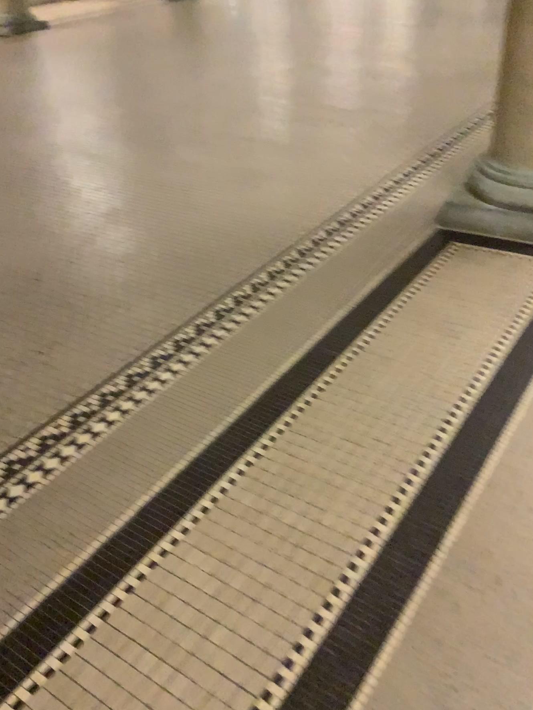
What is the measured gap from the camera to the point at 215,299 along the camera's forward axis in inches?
104

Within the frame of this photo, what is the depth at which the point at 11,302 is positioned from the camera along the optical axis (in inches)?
108

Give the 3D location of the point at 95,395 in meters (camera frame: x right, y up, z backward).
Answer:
(-0.58, -0.14, -2.14)

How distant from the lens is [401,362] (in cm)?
217

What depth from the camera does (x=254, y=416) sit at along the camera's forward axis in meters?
1.99

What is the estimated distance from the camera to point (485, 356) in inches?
85.2

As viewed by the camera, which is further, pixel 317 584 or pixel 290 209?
pixel 290 209

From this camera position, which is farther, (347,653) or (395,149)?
(395,149)

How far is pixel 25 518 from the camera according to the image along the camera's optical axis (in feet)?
5.60

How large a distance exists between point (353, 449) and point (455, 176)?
229 centimetres

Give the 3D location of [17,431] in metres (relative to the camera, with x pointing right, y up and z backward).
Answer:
(-0.78, -0.24, -2.00)

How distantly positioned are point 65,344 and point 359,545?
141 cm

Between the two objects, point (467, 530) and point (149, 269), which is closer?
point (467, 530)

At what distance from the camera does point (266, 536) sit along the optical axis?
5.26 ft

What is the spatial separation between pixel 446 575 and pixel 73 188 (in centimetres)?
328

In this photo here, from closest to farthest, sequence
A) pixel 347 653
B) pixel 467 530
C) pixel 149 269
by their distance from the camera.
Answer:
pixel 347 653 < pixel 467 530 < pixel 149 269

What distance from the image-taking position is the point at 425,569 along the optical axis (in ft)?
4.84

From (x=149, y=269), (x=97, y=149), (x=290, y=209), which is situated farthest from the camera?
(x=97, y=149)

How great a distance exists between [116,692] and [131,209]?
274 centimetres

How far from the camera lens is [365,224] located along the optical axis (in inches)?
125

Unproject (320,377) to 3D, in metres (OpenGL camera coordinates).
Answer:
(0.18, -0.08, -2.14)

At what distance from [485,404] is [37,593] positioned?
1.36 metres

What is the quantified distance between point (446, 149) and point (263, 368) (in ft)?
8.01
